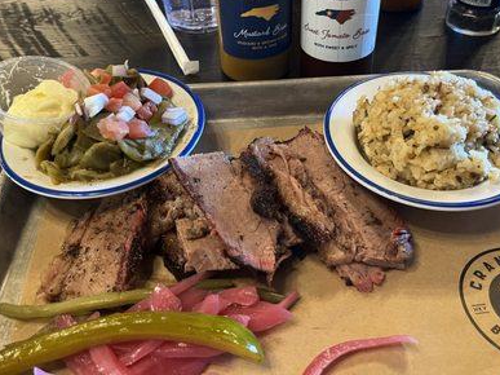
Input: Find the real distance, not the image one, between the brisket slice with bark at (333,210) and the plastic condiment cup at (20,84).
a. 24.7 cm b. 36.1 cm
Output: a
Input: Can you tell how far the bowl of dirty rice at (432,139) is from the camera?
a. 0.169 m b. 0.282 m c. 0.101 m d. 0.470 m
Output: d
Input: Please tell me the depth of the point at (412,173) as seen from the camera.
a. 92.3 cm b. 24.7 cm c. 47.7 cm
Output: c
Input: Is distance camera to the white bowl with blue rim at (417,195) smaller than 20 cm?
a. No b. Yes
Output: a
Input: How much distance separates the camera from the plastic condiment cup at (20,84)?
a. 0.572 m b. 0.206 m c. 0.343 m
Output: a
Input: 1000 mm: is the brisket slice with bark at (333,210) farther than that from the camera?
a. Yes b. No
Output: b
